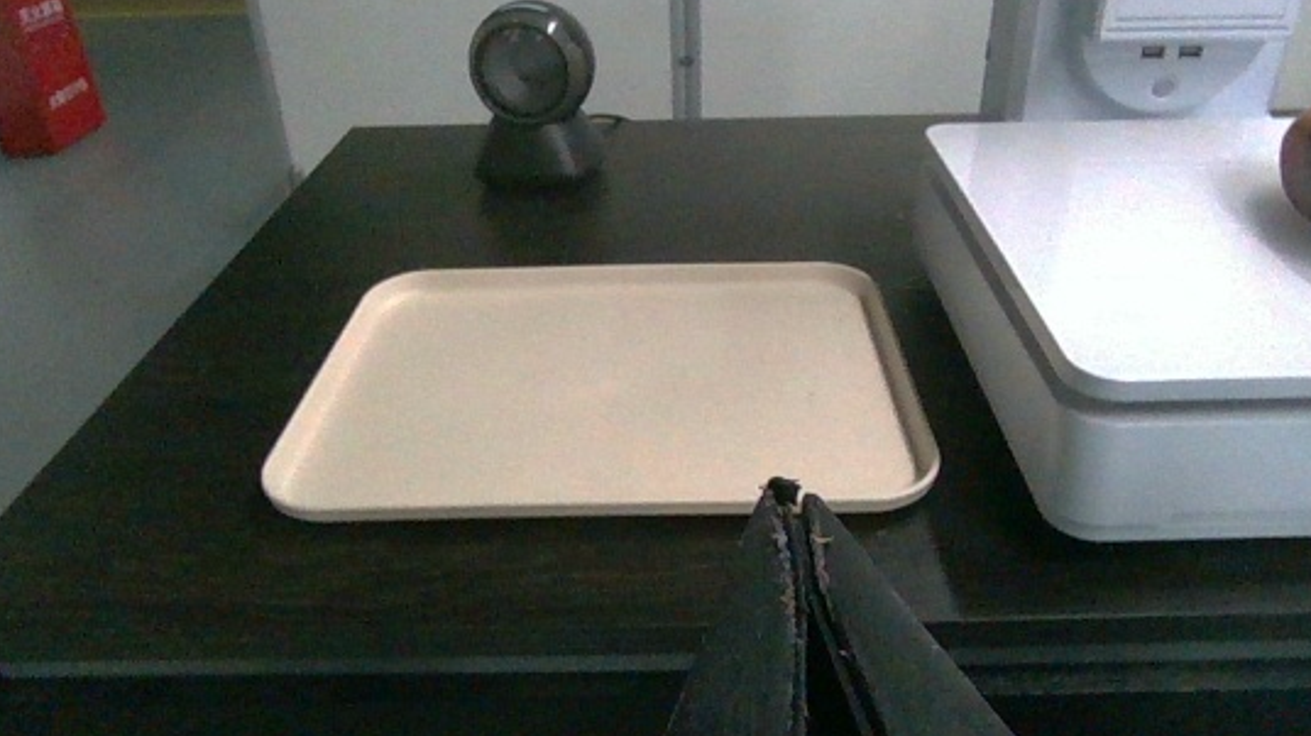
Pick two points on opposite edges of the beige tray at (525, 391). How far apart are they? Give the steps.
Actual size ≈ 30.5 cm
Edges: (305, 396), (911, 385)
Size in pixels = √((911 − 305)² + (396 − 385)²) = 606 px
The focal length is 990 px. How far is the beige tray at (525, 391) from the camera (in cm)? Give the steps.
Distance = focal length × actual size ÷ size in pixels = 990 × 30.5 ÷ 606 = 49.8 cm
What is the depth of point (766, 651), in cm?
7.6
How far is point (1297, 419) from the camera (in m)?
0.36
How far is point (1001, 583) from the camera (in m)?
0.39
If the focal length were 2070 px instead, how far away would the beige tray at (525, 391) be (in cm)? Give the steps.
Distance = focal length × actual size ÷ size in pixels = 2070 × 30.5 ÷ 606 = 104.2 cm
